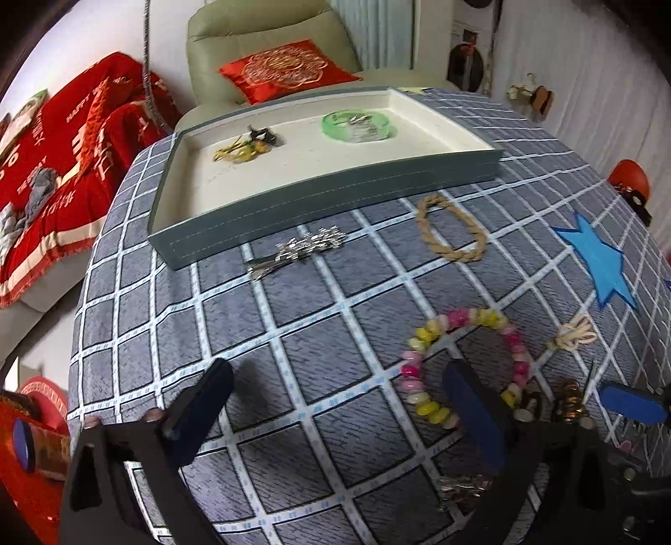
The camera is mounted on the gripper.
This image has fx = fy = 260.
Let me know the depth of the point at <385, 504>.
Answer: approximately 8.1 centimeters
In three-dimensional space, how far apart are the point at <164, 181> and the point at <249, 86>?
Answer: approximately 78.6 centimeters
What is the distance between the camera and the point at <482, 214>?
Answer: approximately 17.4 centimeters
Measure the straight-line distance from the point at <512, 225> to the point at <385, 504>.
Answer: approximately 20.4 centimeters
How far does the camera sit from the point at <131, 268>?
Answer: approximately 16.0 centimeters
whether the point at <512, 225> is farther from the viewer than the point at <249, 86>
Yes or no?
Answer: no
